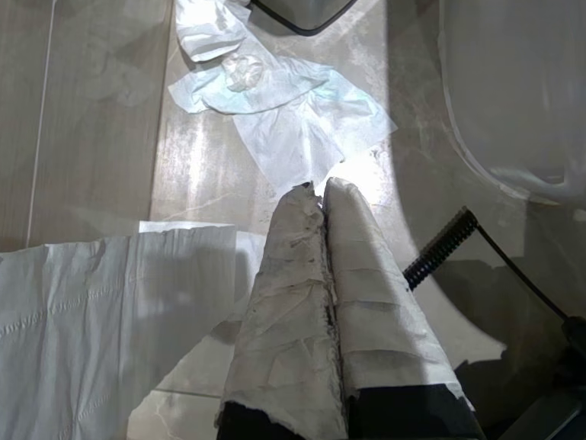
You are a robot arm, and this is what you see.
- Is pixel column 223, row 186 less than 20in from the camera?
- Nope.
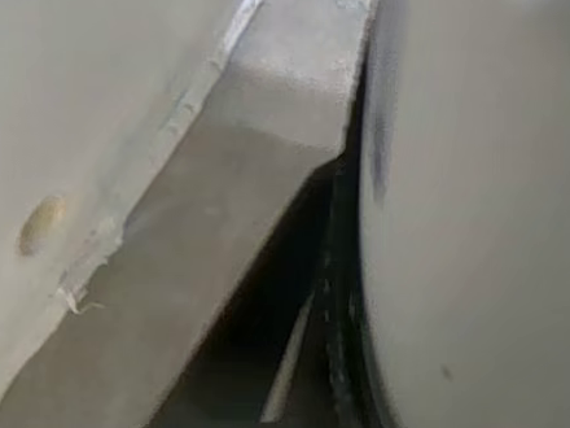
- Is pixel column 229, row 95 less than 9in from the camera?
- Nope.
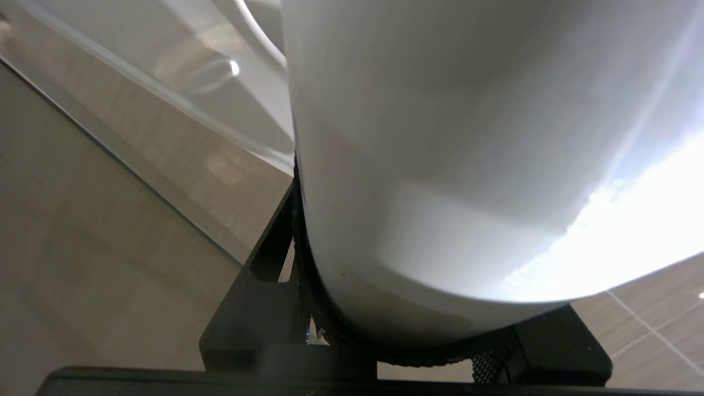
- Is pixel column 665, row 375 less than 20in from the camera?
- Yep.
